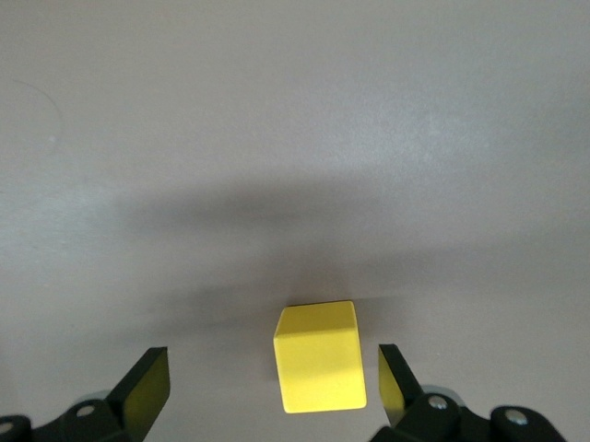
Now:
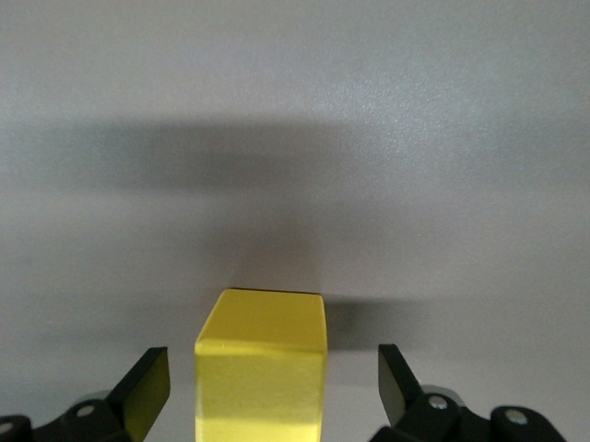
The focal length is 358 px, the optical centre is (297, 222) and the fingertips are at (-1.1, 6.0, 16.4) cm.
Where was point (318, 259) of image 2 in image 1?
[345, 275]
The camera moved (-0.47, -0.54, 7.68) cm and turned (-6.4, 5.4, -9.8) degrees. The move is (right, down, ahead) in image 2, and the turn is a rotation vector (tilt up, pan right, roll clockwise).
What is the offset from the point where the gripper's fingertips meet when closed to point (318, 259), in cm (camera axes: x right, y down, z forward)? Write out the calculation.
In image 1: (345, 275)
Lens distortion: small
With the camera's turn undone = (345, 275) rotated by (6.4, -5.4, 9.8) degrees = (305, 239)
Shift in y = 239 - 259 = -20 px
Pixels from centre = 239 - 222 = 17 px
Depth = (focal length × move down - pixels from centre × move ahead) / shift = (358 × (-0.54) - 17 × 7.68) / (-20) = (-193.32 - 130.56) / (-20) = -323.88 / (-20) = 16.2 cm
Right of the camera = (x - centre x) × depth / focal length = (318 - 297) × 16.2 / 358 = 1.0 cm
Down from the camera = (y - centre y) × depth / focal length = (259 - 222) × 16.2 / 358 = 1.7 cm
Offset = (right, down, depth) - fingertips = (1.0, 1.7, 16.2) - (-1.1, 6.0, 16.4) = (2.1, -4.3, -0.2) cm
Would closing now pinch that exact spot? no
